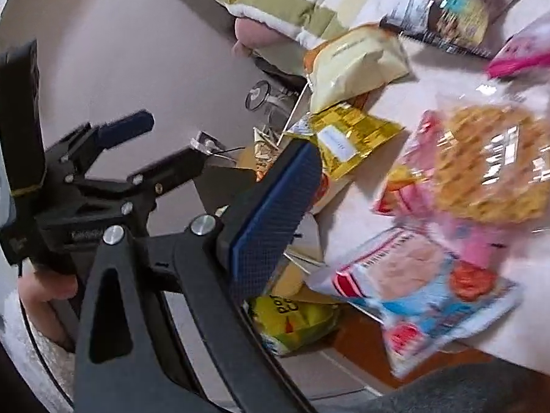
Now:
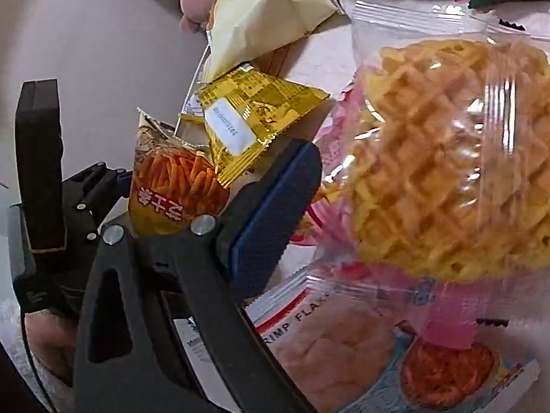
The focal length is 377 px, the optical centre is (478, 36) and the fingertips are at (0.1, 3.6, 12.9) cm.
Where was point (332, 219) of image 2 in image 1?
[411, 197]
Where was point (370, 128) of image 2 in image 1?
[448, 146]
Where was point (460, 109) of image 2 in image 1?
[490, 140]
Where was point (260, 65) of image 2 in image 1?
[353, 104]
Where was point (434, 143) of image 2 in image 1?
[477, 154]
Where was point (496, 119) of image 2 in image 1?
[506, 145]
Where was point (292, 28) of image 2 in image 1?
[375, 80]
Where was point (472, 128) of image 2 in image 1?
[494, 149]
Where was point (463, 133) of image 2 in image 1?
[490, 151]
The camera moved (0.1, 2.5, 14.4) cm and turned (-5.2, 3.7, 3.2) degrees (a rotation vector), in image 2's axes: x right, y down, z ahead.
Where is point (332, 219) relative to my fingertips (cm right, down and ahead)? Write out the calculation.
Same point in image 1: (411, 197)
Lens distortion: too large to triangulate
Estimated depth ≈ 13.1 cm
Right of the camera ≈ -5.9 cm
Down from the camera ≈ 7.4 cm
Offset = (right, down, depth) − fingertips = (-5.9, 7.4, 13.1) − (0.1, 3.6, 12.9) = (-6.0, 3.8, 0.2) cm
If I closed now, would that point be between the fingertips? no
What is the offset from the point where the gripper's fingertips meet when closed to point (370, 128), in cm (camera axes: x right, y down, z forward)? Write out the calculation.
Same point in image 1: (448, 146)
Lens distortion: too large to triangulate
Estimated depth ≈ 11.5 cm
Right of the camera ≈ -3.5 cm
Down from the camera ≈ 3.0 cm
Offset = (right, down, depth) − fingertips = (-3.5, 3.0, 11.5) − (0.1, 3.6, 12.9) = (-3.6, -0.6, -1.4) cm
If I closed now, would that point be between the fingertips? maybe
